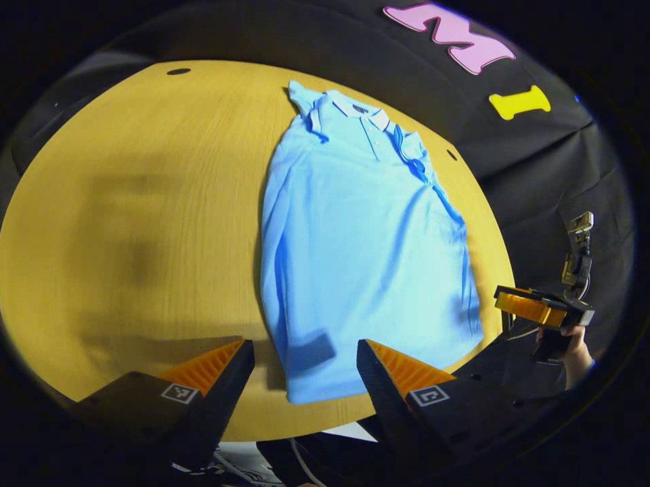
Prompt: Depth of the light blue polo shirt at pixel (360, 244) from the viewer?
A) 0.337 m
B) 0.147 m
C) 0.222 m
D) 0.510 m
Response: C) 0.222 m

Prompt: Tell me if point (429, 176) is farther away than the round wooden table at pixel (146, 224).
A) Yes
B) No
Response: A) Yes

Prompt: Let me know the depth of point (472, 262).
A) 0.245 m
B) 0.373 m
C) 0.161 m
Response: B) 0.373 m

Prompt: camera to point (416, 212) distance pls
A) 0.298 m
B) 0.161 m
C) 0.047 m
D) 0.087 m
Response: A) 0.298 m

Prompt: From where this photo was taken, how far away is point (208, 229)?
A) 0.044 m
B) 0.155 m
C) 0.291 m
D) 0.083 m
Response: B) 0.155 m

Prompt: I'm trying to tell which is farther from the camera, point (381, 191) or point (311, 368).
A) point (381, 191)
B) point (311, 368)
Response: A) point (381, 191)

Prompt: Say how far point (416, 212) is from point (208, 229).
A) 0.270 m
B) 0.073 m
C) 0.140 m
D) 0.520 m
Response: A) 0.270 m

